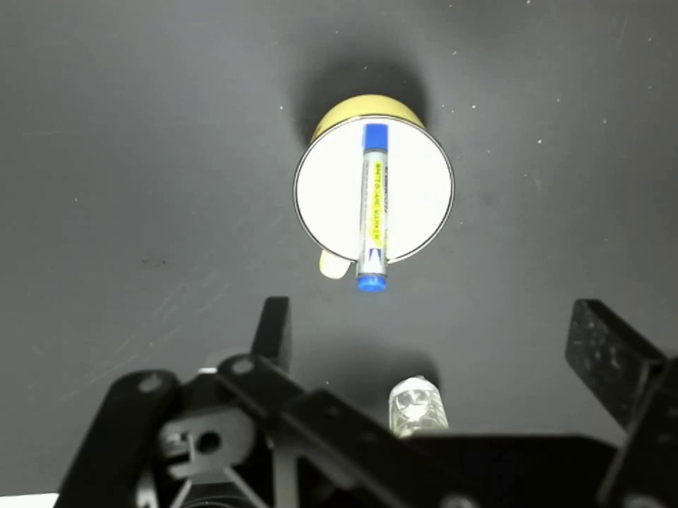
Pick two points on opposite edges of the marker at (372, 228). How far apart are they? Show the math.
Physical span ≈ 9.5 cm
Opposite edges: (370, 292), (377, 124)
Apparent span = √((377 - 370)² + (292 - 124)²) = 168 px
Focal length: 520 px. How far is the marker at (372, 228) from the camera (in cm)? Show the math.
Distance = focal length × physical span / apparent span = 520 × 9.5 / 168 = 29.4 cm
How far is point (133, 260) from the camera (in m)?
0.43
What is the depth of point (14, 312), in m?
0.46
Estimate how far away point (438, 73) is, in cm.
35.8
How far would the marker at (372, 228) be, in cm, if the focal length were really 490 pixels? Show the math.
Distance = focal length × physical span / apparent span = 490 × 9.5 / 168 = 27.7 cm
